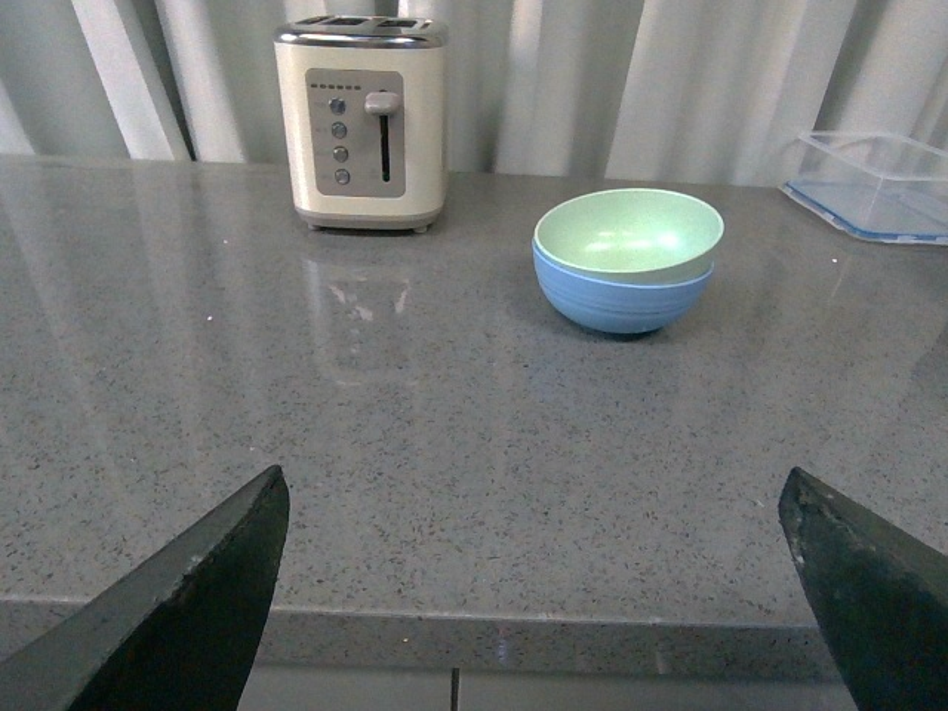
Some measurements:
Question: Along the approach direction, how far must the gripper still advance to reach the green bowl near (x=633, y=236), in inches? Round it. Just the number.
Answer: 16

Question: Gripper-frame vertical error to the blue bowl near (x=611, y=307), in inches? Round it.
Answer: down by 4

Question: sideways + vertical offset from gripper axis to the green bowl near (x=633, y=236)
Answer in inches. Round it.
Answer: right by 5 / down by 3

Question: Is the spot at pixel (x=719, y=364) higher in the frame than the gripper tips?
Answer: yes

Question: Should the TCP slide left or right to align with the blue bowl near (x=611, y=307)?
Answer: right

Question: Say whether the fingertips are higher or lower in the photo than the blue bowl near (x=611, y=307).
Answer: lower

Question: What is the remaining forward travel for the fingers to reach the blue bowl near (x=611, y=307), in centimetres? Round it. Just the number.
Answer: 29

